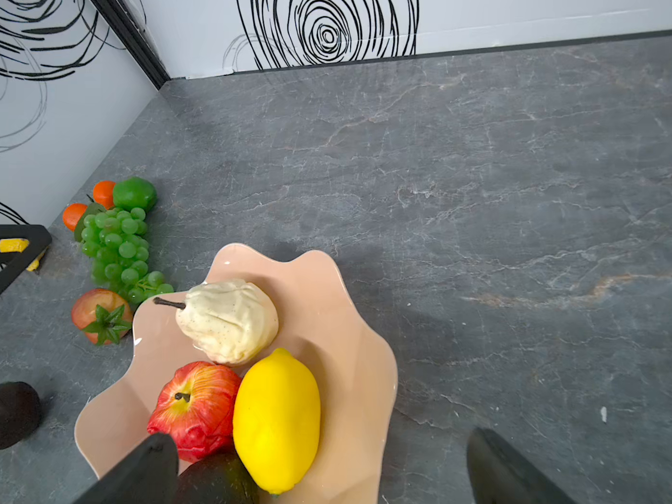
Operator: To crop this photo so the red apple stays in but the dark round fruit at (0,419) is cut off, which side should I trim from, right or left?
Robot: left
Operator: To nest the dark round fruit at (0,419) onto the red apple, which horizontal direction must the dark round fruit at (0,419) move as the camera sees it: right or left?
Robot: right
